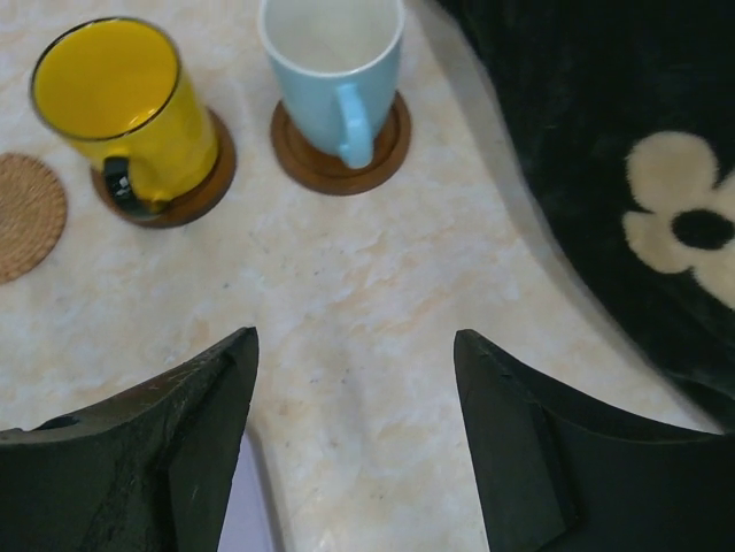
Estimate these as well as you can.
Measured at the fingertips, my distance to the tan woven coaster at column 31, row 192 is 13.0 in.
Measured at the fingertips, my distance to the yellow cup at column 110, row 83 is 10.9 in.
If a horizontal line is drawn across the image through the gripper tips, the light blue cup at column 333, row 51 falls above it.
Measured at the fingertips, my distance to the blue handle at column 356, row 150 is 5.3 in.
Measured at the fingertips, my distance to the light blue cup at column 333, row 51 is 9.7 in.
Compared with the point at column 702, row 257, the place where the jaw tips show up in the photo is lower.
